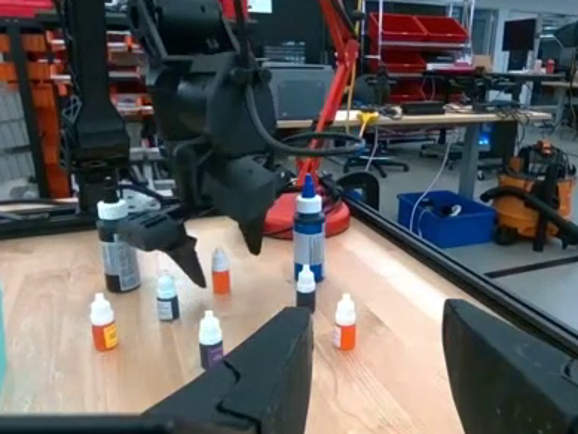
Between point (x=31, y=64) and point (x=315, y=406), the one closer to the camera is point (x=315, y=406).
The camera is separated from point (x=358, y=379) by 37cm.
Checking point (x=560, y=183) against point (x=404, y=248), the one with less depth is point (x=404, y=248).
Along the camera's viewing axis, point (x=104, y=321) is 42cm out.
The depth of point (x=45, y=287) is 54cm.
